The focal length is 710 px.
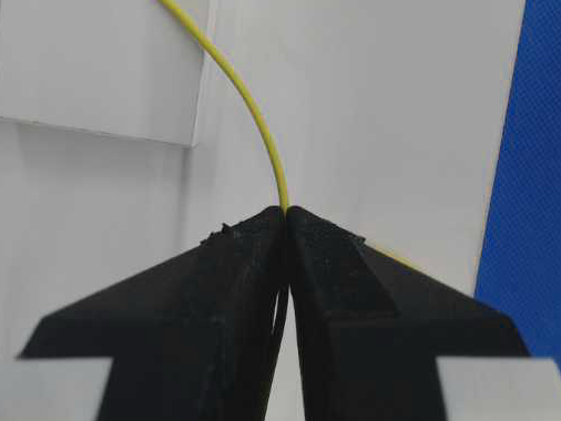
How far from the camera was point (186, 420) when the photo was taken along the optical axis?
0.064m

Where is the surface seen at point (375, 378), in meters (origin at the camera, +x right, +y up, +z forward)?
(0.009, -0.017, 0.070)

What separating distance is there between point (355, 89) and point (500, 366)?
0.497ft

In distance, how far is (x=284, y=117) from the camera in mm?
212

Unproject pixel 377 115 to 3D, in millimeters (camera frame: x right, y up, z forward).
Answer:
(29, 29, 214)

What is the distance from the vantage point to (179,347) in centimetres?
7.3

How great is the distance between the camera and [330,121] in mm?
214

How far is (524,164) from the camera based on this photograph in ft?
0.725

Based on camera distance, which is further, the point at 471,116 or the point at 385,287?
the point at 471,116

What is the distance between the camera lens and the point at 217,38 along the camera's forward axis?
0.677 feet

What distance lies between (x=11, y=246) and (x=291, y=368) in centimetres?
9.3

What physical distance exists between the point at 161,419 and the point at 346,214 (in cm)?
15.8

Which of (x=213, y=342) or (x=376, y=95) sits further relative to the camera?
(x=376, y=95)

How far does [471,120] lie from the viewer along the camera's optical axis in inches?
8.53

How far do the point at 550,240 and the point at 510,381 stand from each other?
0.552ft

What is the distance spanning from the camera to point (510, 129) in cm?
21.9

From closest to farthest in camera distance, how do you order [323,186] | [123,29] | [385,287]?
1. [385,287]
2. [123,29]
3. [323,186]

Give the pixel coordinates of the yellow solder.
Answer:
[245,96]
